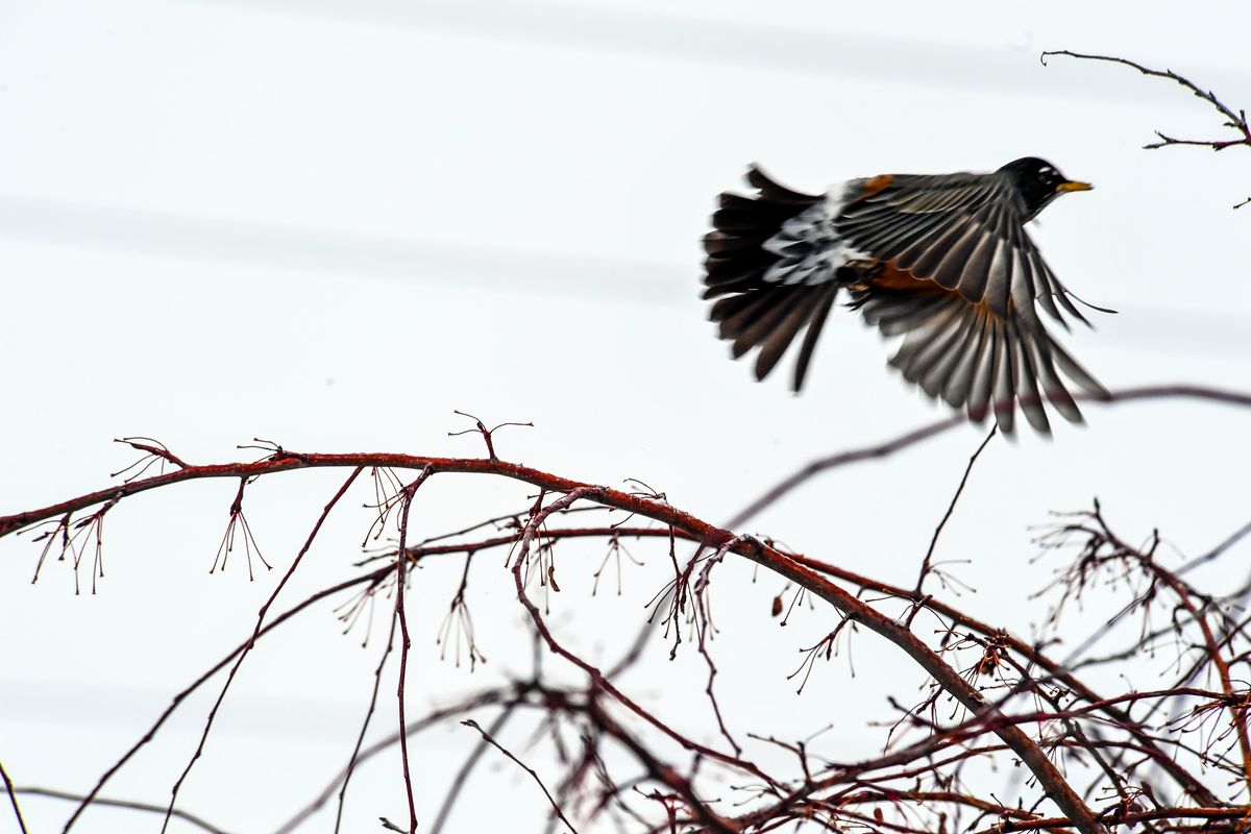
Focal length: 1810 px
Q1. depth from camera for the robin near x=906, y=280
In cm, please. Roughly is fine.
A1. 112 centimetres

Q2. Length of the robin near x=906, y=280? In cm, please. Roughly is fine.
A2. 24 centimetres

